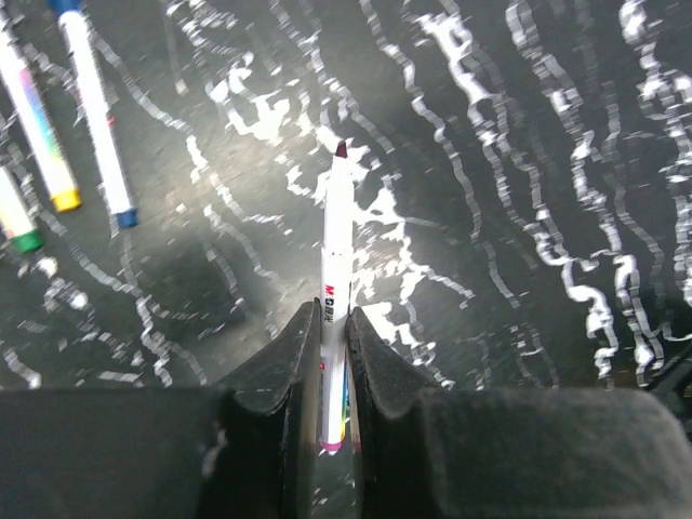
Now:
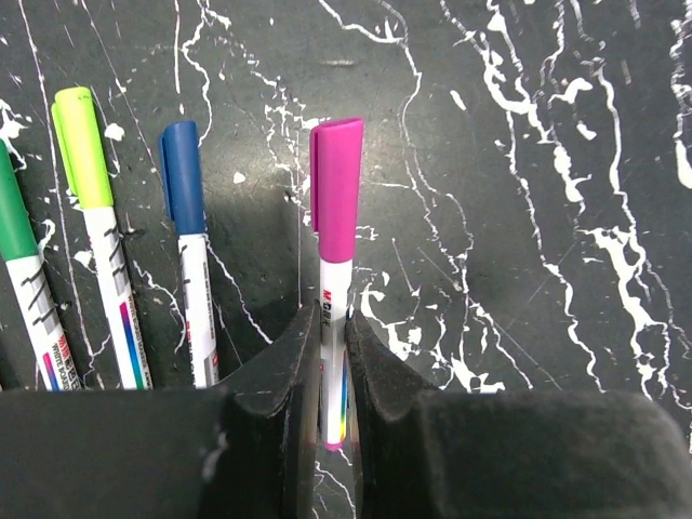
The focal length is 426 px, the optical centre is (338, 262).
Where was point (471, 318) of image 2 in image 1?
[328, 92]
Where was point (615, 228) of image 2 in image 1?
[439, 16]
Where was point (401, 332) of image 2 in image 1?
[269, 104]
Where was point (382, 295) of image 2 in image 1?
[247, 73]
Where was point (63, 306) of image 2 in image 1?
out of view
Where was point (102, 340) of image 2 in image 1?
[9, 115]
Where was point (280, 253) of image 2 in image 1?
[154, 39]
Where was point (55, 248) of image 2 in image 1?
out of view
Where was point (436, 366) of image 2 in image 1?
[304, 133]
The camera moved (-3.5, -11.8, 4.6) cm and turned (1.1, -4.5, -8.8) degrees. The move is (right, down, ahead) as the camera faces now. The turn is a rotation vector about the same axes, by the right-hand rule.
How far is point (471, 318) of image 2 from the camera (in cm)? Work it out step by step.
Match in image 1: (328, 92)
Lens distortion: small
Corrected for the turn = (328, 92) rotated by (-1.1, 4.5, 8.8) degrees = (387, 104)
Parallax in y = 104 - 318 = -214 px
Pixels from centre = 104 - 262 = -158 px
Depth = (focal length * move down - pixels from centre * move ahead) / parallax = (426 * (-11.8) - (-158) * 4.6) / (-214) = (-5026.8 - (-726.8)) / (-214) = -4300 / (-214) = 20.1 cm
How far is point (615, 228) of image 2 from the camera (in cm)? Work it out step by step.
Match in image 1: (439, 16)
Lens distortion: small
Corrected for the turn = (439, 16) rotated by (-1.1, 4.5, 8.8) degrees = (510, 42)
Parallax in y = 42 - 228 = -186 px
Pixels from centre = 42 - 262 = -220 px
Depth = (focal length * move down - pixels from centre * move ahead) / parallax = (426 * (-11.8) - (-220) * 4.6) / (-186) = (-5026.8 - (-1012)) / (-186) = -4014.8 / (-186) = 21.6 cm
